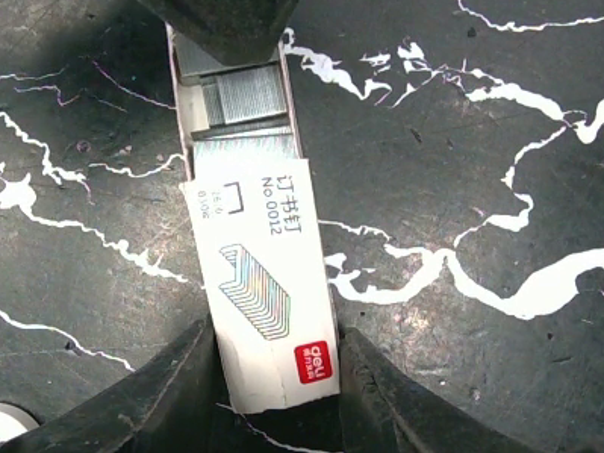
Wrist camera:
| depth reading for the small white cardboard staple box at pixel column 259, row 270 (millimetres) | 131 |
| the spot at pixel column 211, row 129 z distance from camera (millimetres) | 144 |
| lens-to-grey metal staples at pixel column 238, row 103 distance (millimetres) | 146 |
| lens-to-spot at pixel column 115, row 279 distance (millimetres) | 149 |
| camera-nearest of the spot at pixel column 323, row 102 and the spot at pixel column 80, row 438 | spot at pixel column 80, row 438 |
| distance camera to the spot at pixel column 91, row 296 (millimetres) | 148 |
